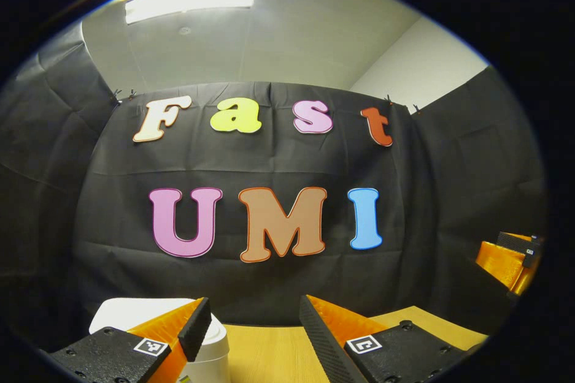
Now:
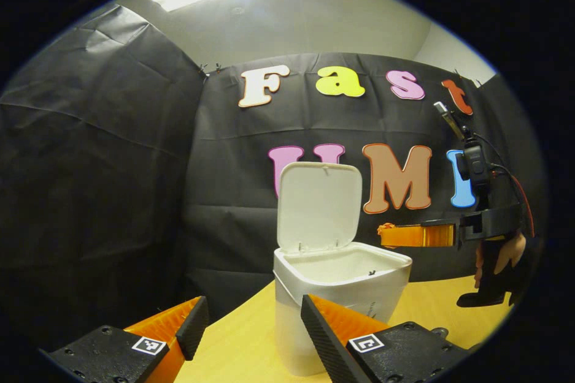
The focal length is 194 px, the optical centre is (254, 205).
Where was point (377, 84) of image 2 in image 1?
[279, 118]
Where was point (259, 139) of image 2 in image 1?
[143, 178]
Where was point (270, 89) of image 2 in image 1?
[165, 123]
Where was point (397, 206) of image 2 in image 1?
[281, 253]
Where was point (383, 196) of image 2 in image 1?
[263, 244]
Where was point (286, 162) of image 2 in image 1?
[164, 205]
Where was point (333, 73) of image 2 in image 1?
[233, 106]
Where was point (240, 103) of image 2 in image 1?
[134, 137]
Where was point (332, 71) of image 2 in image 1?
[234, 103]
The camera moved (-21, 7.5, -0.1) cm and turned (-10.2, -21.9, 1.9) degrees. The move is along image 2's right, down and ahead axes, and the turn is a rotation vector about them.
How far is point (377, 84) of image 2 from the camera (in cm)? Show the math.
Same point in image 1: (279, 118)
Lens distortion: too large to triangulate
Estimated depth ≈ 58.2 cm
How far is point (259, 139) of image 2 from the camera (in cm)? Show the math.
Same point in image 1: (143, 178)
Lens distortion: too large to triangulate
Estimated depth ≈ 82.6 cm
